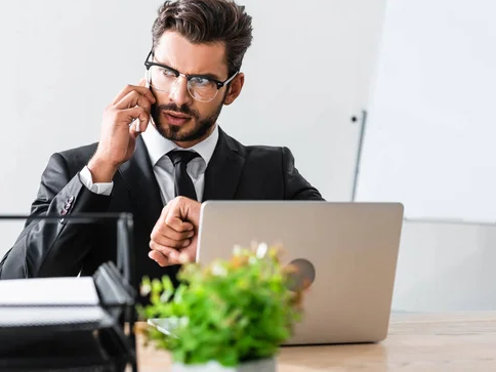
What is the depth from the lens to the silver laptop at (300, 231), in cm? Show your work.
Edges: (168, 258), (397, 261)
Real span across the line of sight ≈ 30.8 cm
Span in the image = sqrt((397 - 168)^2 + (261 - 258)^2) = 229 px
Focal length ≈ 1270 px
Distance = focal length * real span / span in the image = 1270 * 30.8 / 229 = 170.8 cm
